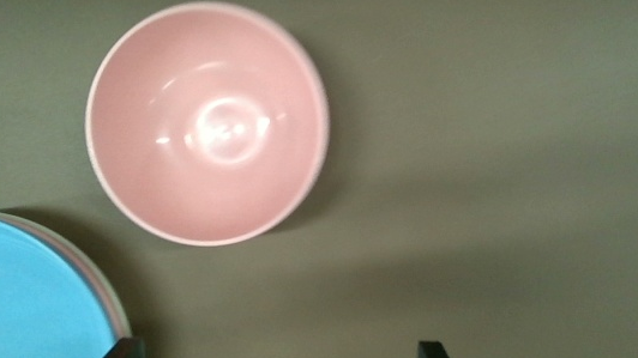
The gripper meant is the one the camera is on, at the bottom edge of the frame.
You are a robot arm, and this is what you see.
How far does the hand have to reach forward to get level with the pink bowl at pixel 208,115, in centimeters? Around 15.2 centimeters.
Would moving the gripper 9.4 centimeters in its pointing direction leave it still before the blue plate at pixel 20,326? Yes.
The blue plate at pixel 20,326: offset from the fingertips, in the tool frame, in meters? Left 0.193 meters, then down 0.057 meters, then forward 0.152 meters.
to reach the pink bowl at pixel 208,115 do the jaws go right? No.
